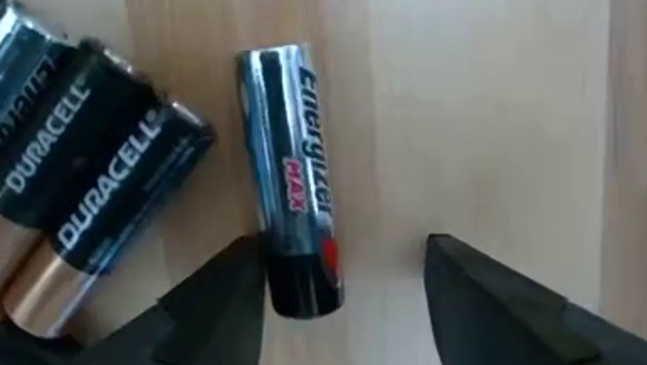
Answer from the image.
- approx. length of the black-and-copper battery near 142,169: 4.8 centimetres
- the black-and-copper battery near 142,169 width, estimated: 1.2 centimetres
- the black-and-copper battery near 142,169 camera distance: 9.1 centimetres
